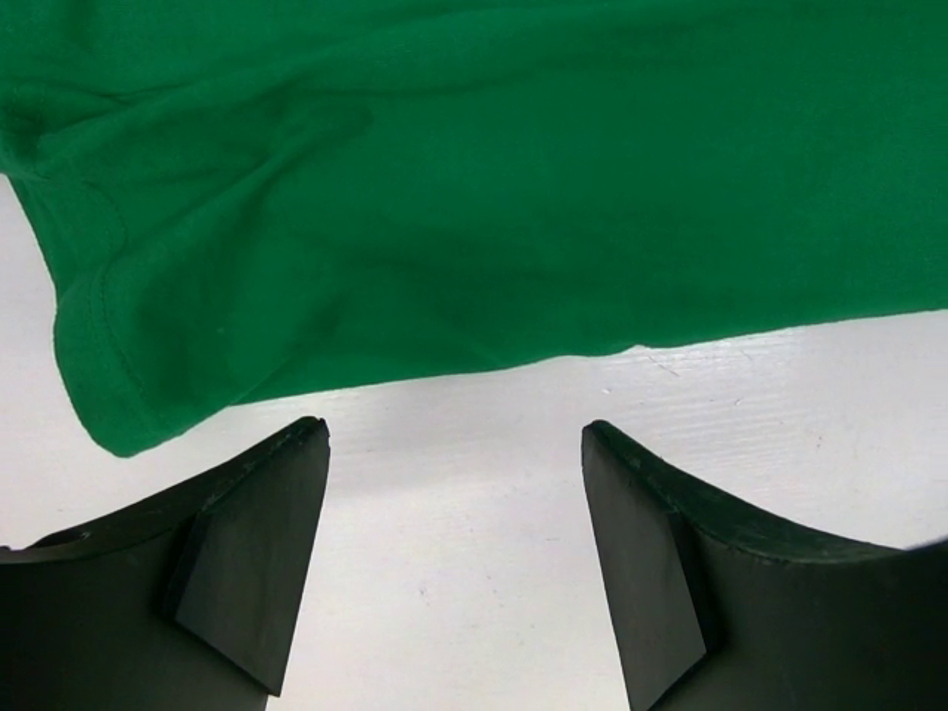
Tell me the gap between the fingertips and the green cloth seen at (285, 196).
Answer: Approx. 9.3 centimetres.
